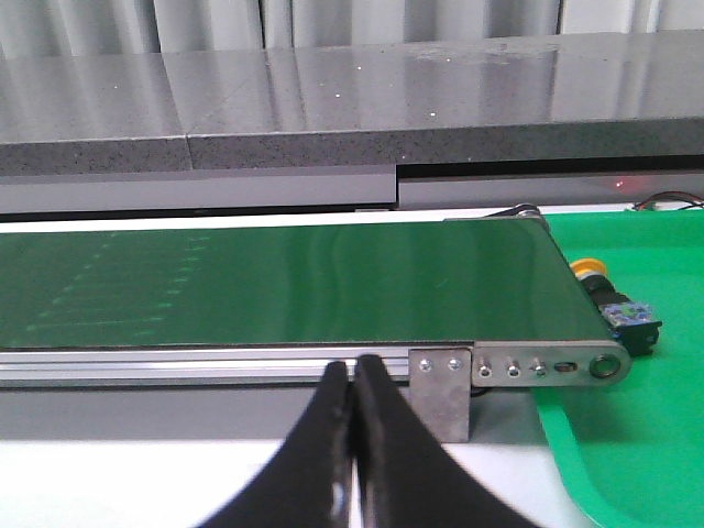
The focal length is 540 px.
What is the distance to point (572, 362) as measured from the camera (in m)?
0.287

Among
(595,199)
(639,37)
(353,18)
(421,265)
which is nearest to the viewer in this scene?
(421,265)

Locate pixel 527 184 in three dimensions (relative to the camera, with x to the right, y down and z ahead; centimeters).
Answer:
(19.6, -7.3, 59.6)

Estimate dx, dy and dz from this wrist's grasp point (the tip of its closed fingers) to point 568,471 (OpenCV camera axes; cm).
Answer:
(10.4, 7.5, 14.8)

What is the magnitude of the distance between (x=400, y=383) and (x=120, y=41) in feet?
3.712

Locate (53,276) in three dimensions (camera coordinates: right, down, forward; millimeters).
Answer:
(-203, 18, 377)

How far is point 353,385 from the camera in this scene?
0.326 ft

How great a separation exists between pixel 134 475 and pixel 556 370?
0.798ft

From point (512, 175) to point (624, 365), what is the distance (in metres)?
0.347

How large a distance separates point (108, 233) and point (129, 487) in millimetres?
204

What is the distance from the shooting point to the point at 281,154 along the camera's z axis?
0.577 meters

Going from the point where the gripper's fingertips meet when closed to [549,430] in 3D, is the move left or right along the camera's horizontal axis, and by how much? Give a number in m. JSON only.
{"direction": "right", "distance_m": 0.103}

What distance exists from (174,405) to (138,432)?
0.093ft

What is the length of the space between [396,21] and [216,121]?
24.97 inches

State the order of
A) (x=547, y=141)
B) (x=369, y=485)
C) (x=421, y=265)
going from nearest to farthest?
(x=369, y=485) → (x=421, y=265) → (x=547, y=141)

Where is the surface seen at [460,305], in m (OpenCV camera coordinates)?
(0.067, 0.032, 0.322)

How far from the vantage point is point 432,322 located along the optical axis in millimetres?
308

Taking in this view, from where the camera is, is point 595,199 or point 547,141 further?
point 595,199

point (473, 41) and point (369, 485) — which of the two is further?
point (473, 41)

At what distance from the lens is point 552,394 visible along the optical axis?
0.307 meters

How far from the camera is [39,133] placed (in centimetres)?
61.1

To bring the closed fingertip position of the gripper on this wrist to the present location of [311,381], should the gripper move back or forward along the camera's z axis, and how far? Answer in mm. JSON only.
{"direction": "forward", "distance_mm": 197}

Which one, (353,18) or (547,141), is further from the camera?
(353,18)

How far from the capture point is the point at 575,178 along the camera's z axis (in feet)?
1.939

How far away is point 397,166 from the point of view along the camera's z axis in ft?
1.997

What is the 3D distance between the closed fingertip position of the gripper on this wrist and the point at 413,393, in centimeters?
19.8

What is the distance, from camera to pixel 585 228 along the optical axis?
19.61 inches
